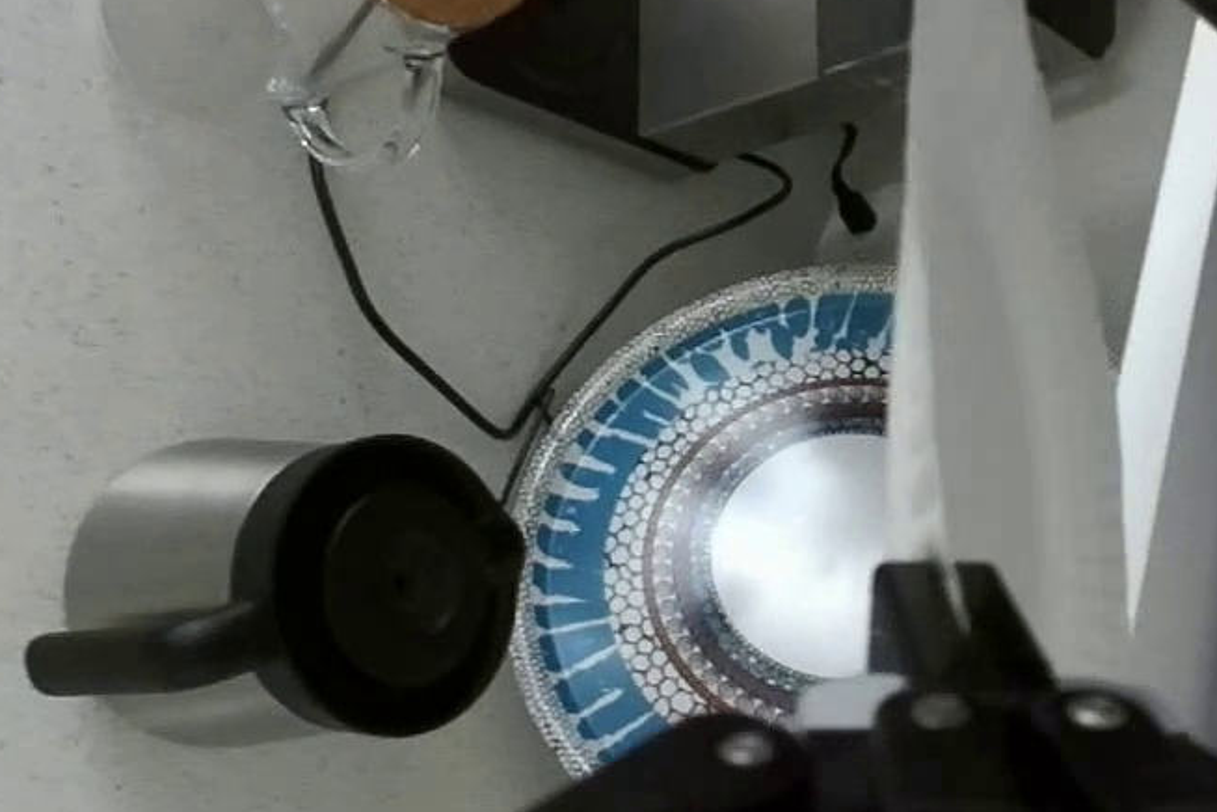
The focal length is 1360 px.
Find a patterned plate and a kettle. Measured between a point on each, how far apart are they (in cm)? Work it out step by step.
Patterned plate: at (695, 505), depth ~ 86.6 cm
Kettle: at (289, 585), depth ~ 55.1 cm
Gap across the image ~ 17.0 cm
Depth gap = 86.6 - 55.1 = 31.5 cm
Total distance = sqrt(gap across the image**2 + depth gap**2) = sqrt(17.0**2 + 31.5**2) = 35.8 cm
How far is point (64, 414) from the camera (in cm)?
66.4
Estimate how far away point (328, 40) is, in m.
0.79
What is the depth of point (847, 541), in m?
0.84
